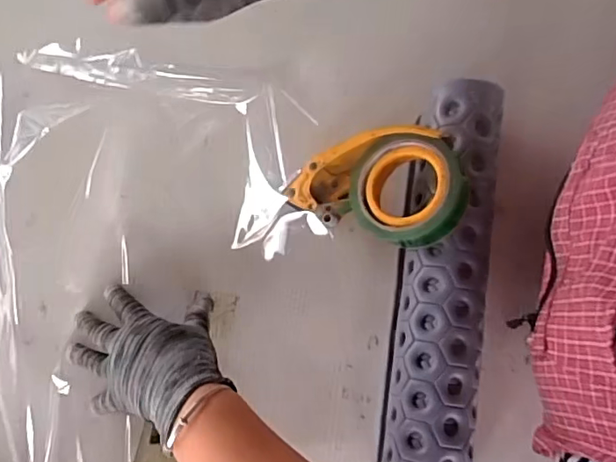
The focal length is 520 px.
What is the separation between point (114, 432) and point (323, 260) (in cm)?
26.7

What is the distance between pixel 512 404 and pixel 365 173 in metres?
0.274

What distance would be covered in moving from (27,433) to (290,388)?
25.4 centimetres

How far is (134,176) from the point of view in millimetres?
534

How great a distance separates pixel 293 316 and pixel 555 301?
248 mm

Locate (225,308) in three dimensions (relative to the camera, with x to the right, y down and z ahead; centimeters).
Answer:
(-8.4, 7.9, 51.8)

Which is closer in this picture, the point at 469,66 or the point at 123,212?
the point at 123,212

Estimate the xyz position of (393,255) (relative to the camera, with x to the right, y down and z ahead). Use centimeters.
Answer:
(8.6, 2.5, 53.8)

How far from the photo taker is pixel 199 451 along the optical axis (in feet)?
1.144

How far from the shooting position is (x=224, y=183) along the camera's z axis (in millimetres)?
539

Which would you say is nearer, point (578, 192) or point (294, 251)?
point (578, 192)

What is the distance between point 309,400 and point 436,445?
125 mm

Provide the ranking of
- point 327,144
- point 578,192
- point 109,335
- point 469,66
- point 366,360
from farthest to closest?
point 469,66
point 327,144
point 366,360
point 109,335
point 578,192

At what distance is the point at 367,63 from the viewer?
0.649 m

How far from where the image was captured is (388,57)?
25.50 inches

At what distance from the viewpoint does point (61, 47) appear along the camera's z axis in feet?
1.711

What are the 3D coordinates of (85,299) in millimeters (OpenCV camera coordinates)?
(-226, 70, 511)

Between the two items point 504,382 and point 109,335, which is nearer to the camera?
point 109,335

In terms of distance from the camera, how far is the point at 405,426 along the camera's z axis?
45.0 centimetres

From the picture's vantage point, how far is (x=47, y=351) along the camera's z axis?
494 mm

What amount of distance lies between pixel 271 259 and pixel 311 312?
6.7 centimetres

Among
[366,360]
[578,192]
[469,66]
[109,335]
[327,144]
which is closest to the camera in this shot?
[578,192]

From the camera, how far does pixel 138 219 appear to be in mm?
530
